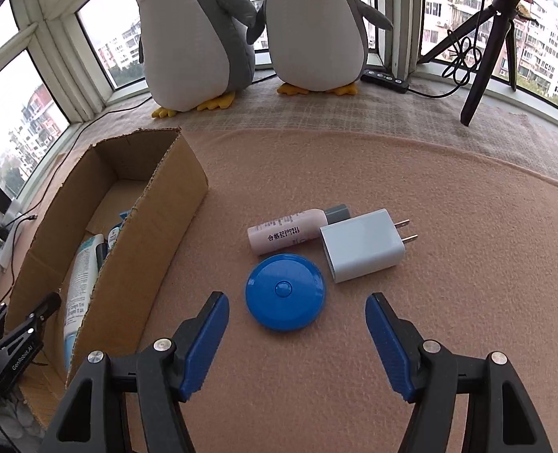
whats closer to the camera the black remote at (384, 81) or the blue round disc at (285, 292) The blue round disc.
Give the depth of the pink tube at (291, 231) relative to the camera. 164 mm.
The box at (146, 250) or the spot at pixel (408, 351), farther from camera? The box at (146, 250).
How far back from the lens is the white wall charger at (362, 246)? 143 mm.
Which is the closer of the two, the spot at pixel (319, 386) or the spot at pixel (468, 186)? The spot at pixel (319, 386).
Kindly provide the distance between the spot at pixel (319, 386) and the pink tube at (291, 231). 101 mm.
I want to know how far the spot at pixel (356, 94) is from the camera. 276 mm.
